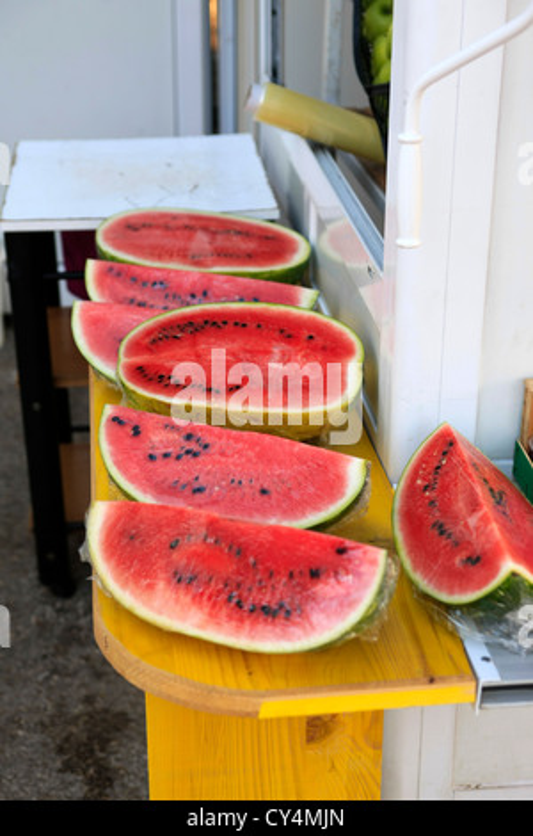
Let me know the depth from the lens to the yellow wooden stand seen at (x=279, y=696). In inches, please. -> approx. 67.4 in
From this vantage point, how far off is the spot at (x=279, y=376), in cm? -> approx. 218.9 cm
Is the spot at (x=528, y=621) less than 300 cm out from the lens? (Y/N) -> Y
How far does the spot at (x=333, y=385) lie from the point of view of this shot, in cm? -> approx. 214.5 cm
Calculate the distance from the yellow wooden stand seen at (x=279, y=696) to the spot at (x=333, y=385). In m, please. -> approx. 0.551 m
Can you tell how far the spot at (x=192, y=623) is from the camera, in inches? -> approx. 69.6 in
